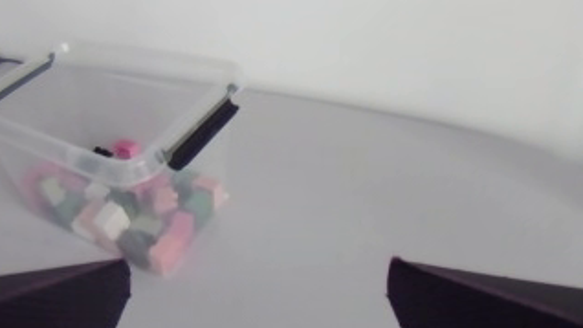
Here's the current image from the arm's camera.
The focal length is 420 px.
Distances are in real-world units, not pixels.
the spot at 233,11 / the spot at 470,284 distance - 0.669 metres
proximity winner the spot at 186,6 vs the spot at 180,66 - The spot at 180,66
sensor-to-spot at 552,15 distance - 0.511 metres
